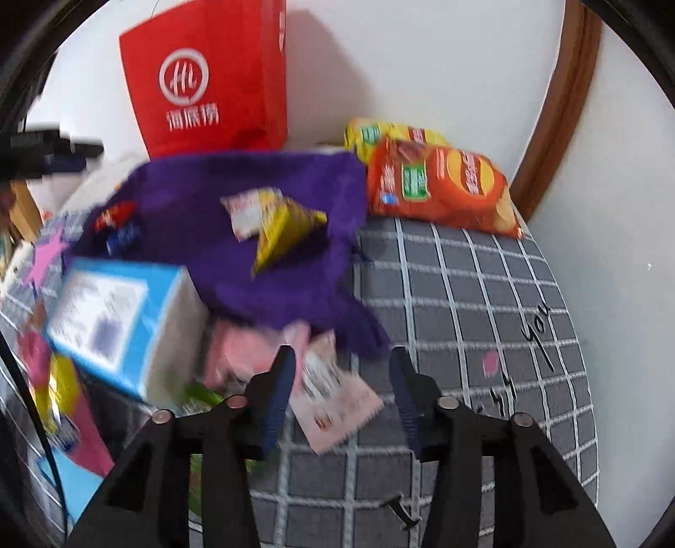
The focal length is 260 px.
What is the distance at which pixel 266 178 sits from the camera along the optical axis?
0.29 m

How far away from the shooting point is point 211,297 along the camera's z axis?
0.554 feet

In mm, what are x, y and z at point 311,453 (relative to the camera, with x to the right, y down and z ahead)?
(-19, 105, 139)

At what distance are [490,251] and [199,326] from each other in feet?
0.97

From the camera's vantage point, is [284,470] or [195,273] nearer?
[284,470]

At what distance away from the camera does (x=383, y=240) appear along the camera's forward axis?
0.814 ft

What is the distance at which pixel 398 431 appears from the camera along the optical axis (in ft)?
0.49

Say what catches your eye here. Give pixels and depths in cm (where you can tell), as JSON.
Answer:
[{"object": "pink packet", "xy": [333, 401], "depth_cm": 15.3}, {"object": "blue-and-white box", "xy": [114, 321]}]

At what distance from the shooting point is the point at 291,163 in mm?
285

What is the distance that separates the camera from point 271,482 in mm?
125

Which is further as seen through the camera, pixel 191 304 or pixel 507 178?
pixel 507 178

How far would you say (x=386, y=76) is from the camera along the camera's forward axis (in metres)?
0.31

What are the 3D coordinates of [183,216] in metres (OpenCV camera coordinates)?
(-0.183, -0.081, 0.252)

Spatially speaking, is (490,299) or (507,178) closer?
(490,299)

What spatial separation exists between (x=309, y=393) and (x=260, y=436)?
9.0 cm

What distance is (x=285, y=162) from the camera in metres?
0.28

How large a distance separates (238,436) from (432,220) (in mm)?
264

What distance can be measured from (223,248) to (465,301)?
0.23 m
